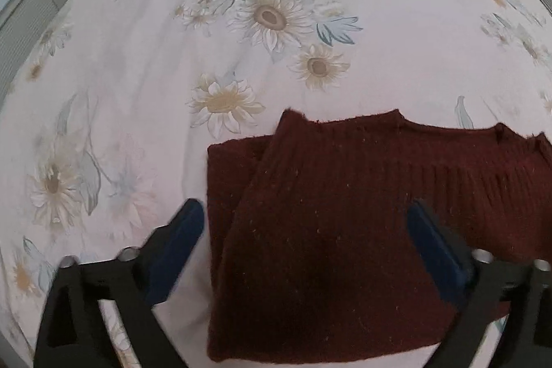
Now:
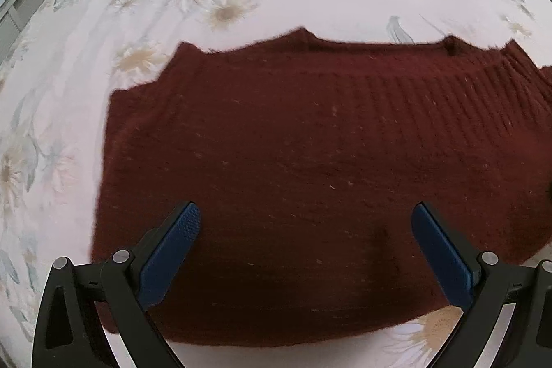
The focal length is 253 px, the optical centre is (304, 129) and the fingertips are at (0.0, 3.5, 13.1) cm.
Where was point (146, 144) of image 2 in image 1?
[269, 219]
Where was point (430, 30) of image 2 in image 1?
[486, 112]
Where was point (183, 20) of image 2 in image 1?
[272, 64]
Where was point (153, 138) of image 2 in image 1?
[274, 213]
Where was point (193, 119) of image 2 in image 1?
[306, 197]
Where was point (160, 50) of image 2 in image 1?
[253, 96]
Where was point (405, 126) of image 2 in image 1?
[463, 217]
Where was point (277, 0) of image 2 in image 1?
[365, 61]
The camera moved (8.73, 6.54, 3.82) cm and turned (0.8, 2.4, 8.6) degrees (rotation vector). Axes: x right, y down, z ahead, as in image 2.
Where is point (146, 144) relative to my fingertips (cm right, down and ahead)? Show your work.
Match in image 1: (269, 219)
Lens distortion: too large to triangulate
Estimated depth ~ 15.9 cm
Right of the camera ~ -11.6 cm
Down from the camera ~ 1.1 cm
Offset = (right, down, depth) - fingertips = (-11.6, 1.1, 15.9) - (0.0, 3.5, 13.1) = (-11.6, -2.4, 2.8) cm
Would closing now pinch that exact spot? no
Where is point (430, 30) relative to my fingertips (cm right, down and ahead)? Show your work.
Match in image 1: (486, 112)
Lens distortion: too large to triangulate
Estimated depth ~ 26.9 cm
Right of the camera ~ 15.8 cm
Down from the camera ~ -12.4 cm
Offset = (right, down, depth) - fingertips = (15.8, -12.4, 26.9) - (0.0, 3.5, 13.1) = (15.8, -15.9, 13.8) cm
Would closing now pinch that exact spot? no
